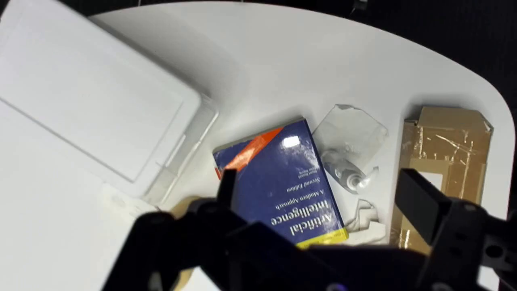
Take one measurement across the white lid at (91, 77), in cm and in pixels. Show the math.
Actual size ≈ 20.2 cm
Endpoints: (47, 145), (116, 39)
Size in the image = sqrt((116 - 47)^2 + (145 - 39)^2) = 126 px
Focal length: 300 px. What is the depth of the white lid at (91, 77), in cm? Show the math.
Depth = focal length * actual size / size in the image = 300 * 20.2 / 126 = 48.1 cm
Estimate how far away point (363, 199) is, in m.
0.591
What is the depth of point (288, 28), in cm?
55.2
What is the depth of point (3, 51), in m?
0.455
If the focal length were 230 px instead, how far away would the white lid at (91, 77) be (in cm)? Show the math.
Depth = focal length * actual size / size in the image = 230 * 20.2 / 126 = 36.9 cm
